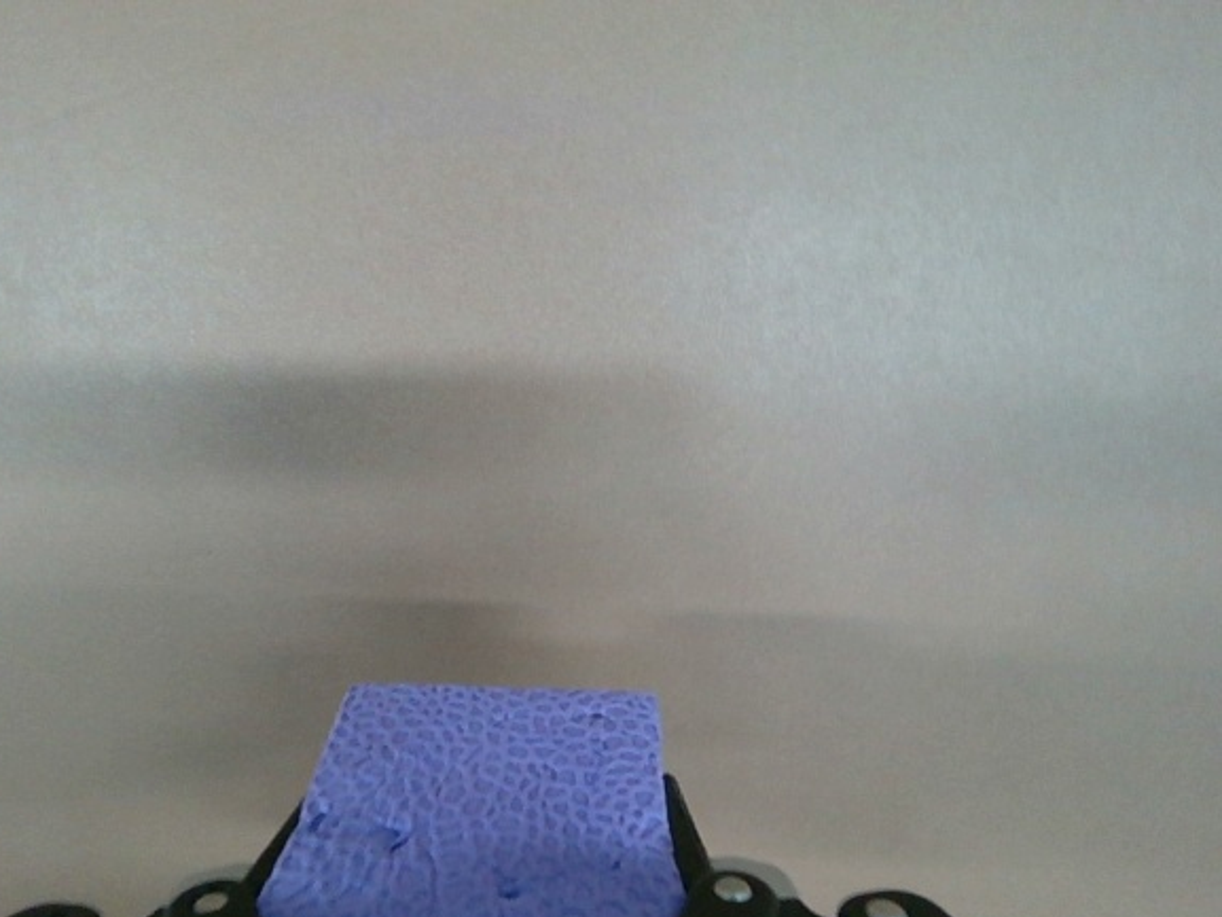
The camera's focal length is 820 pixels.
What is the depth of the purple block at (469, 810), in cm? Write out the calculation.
Physical size ≈ 5.7 cm
Edges: (304, 805), (666, 817)
Size in pixels = sqrt((666 - 304)^2 + (817 - 805)^2) = 362 px
Depth = focal length * physical size / size in pixels = 820 * 5.7 / 362 = 12.9 cm
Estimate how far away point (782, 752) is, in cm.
24.8
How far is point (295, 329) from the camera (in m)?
0.237
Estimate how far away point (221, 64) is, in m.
0.225
